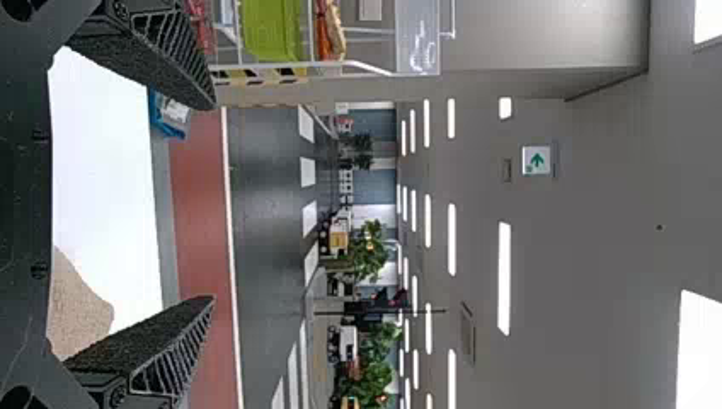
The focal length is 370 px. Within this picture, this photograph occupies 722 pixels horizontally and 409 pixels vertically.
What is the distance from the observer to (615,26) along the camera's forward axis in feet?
6.614

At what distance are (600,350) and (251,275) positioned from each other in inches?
116.58

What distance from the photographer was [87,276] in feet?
1.260

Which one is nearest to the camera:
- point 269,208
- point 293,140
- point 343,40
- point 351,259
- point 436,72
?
point 343,40

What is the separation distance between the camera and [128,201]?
0.453 metres

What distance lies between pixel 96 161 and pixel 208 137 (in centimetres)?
247.4

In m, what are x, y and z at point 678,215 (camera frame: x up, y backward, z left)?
(-0.064, -1.863, -1.621)

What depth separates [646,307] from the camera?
2103 millimetres

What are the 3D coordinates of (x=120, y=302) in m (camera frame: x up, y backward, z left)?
(-0.118, -0.433, 0.285)

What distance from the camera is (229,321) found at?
297.6cm

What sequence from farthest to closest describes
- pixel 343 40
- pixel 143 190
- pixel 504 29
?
pixel 504 29 → pixel 343 40 → pixel 143 190

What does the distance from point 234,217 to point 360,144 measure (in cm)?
1076.9

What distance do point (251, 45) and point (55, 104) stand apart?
3.878 feet

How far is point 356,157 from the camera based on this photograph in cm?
1375.2

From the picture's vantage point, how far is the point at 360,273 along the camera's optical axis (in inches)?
366.00

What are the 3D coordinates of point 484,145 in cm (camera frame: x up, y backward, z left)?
(74.8, -481.3, -161.0)

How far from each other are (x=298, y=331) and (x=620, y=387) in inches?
180.03

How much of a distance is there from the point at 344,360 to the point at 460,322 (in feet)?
12.827

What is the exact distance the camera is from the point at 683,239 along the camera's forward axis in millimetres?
1837

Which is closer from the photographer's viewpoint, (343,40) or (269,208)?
(343,40)

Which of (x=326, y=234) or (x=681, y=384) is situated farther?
(x=326, y=234)

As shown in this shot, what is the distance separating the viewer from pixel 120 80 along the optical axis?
1.448 feet

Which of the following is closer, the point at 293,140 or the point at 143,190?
the point at 143,190
